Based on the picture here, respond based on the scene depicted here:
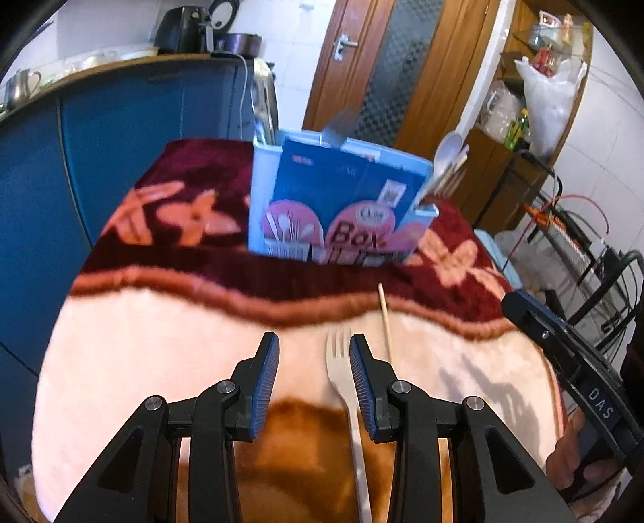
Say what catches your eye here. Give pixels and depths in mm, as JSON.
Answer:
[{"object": "pale fork", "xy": [340, 366], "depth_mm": 176}, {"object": "blue utensil box", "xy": [338, 209], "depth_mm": 199}, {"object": "flowered blanket", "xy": [161, 354], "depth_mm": 147}]

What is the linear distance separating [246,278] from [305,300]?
0.180 ft

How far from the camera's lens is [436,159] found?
22.1cm

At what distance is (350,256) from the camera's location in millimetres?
245

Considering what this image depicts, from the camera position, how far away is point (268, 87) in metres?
0.15

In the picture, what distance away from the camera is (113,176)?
461 mm

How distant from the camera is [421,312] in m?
0.23

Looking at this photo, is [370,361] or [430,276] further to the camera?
[430,276]

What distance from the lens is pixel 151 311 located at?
0.17 m

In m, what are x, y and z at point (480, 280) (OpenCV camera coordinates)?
(0.232, 0.007, 0.298)

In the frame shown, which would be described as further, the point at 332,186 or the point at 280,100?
the point at 280,100

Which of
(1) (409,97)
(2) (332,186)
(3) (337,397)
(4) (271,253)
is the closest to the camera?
(3) (337,397)

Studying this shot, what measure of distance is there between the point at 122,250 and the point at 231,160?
9.59 inches

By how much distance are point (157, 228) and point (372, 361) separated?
0.877 feet

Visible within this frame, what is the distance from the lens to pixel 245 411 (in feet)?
0.23

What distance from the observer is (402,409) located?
69 mm

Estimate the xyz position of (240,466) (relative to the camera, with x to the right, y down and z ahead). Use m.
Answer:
(-0.046, 0.116, 0.113)

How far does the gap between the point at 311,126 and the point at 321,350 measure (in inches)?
56.83
